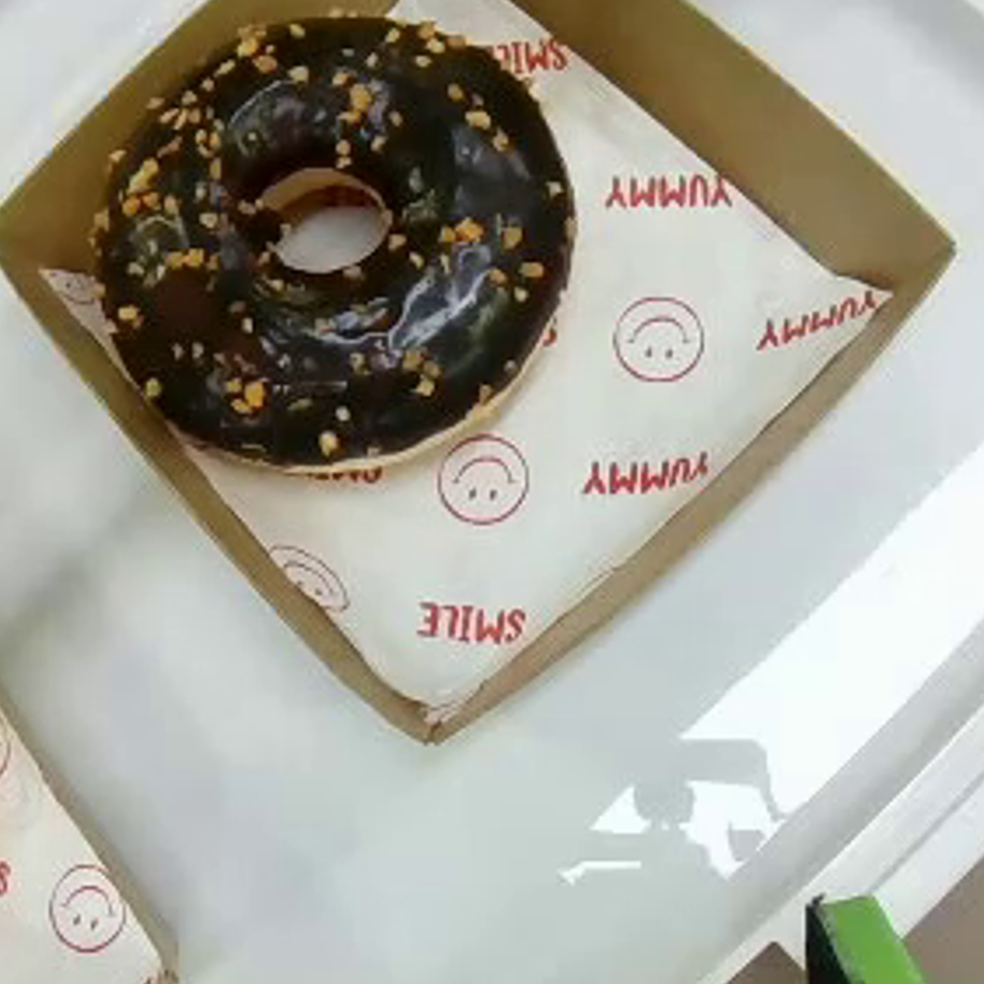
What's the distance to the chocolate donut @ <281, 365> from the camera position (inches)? 9.1in.
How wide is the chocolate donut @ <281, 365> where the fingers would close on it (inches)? 3.6in.
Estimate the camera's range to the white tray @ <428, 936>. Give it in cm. 23.5cm.
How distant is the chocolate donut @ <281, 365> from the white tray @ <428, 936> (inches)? 4.4in.
